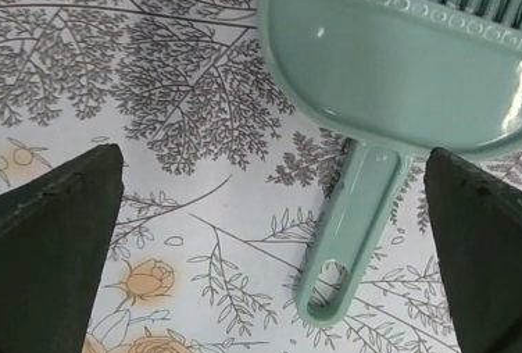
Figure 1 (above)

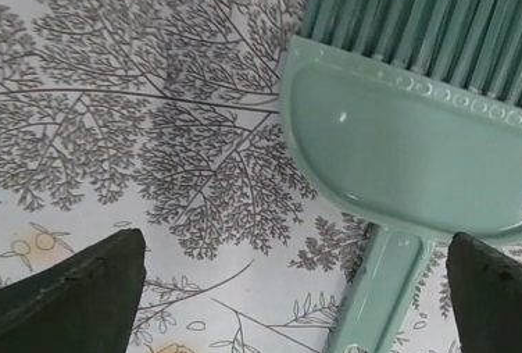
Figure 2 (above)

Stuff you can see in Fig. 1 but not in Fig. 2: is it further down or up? down
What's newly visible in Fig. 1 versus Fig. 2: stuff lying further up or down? down
